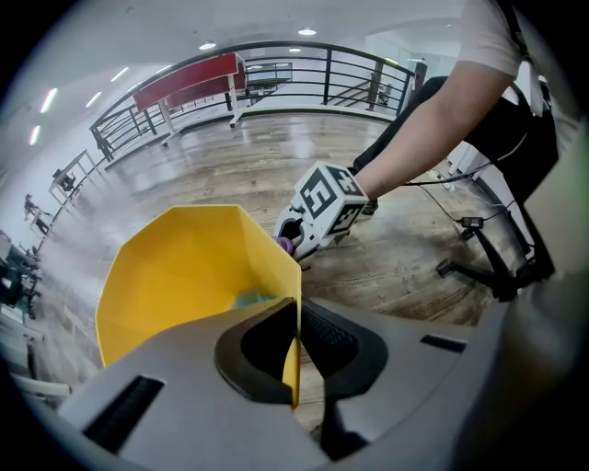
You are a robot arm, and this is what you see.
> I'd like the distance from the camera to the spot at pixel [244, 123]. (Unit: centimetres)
128.9 centimetres.
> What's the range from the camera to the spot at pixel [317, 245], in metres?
0.223 metres.
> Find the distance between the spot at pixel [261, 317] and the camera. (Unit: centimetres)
6.9 centimetres.
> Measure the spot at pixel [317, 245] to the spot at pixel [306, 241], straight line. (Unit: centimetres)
2.1 centimetres.
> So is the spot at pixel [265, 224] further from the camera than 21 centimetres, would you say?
Yes.
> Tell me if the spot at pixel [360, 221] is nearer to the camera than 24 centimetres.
No.
